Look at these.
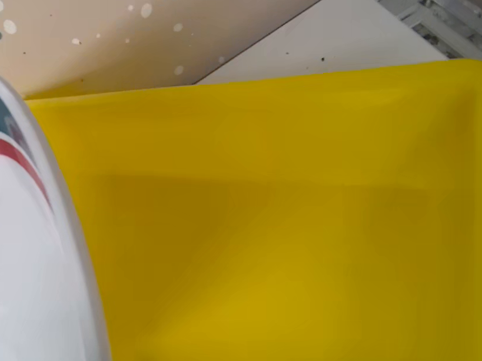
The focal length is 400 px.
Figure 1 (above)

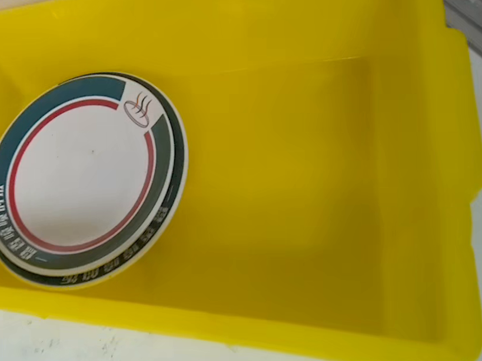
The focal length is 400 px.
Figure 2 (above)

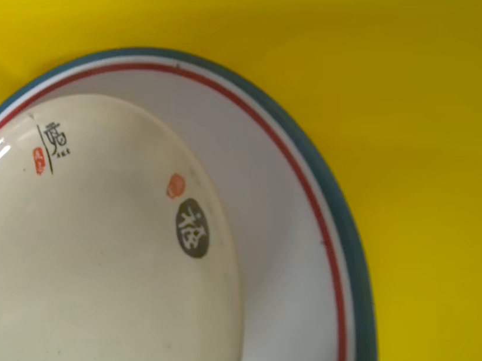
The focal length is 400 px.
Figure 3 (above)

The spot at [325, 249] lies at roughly 5 inches from the camera.
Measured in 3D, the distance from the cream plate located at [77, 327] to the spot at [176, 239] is 2 inches.
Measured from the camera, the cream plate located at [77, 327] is 5 inches away.
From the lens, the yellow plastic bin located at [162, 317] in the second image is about 8 inches away.
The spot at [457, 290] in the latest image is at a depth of 7 inches.
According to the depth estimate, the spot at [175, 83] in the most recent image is 6 inches from the camera.
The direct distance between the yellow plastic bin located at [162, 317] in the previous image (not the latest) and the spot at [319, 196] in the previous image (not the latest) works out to 6 inches.
